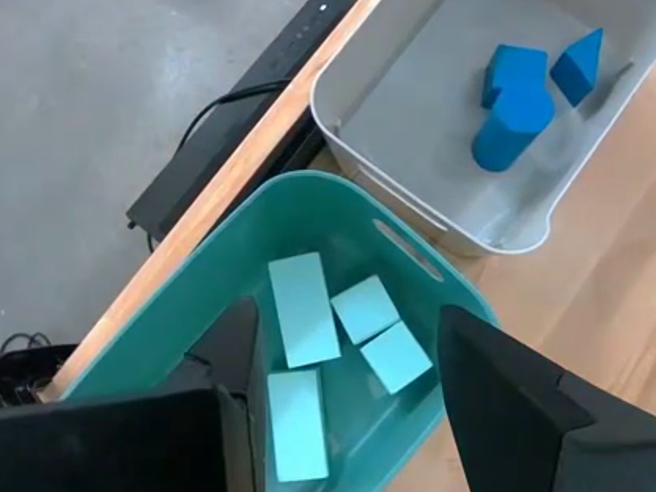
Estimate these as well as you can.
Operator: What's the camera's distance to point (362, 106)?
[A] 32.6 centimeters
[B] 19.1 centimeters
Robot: A
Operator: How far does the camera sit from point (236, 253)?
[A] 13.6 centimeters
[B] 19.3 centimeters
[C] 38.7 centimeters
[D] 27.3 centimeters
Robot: D
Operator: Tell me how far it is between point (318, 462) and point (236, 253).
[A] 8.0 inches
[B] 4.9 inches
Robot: B
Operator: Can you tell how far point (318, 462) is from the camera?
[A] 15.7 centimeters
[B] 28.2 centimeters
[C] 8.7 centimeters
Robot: B
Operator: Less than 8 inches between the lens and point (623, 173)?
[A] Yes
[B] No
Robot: B
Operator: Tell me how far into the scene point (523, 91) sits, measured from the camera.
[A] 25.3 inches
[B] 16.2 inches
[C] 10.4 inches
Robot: C
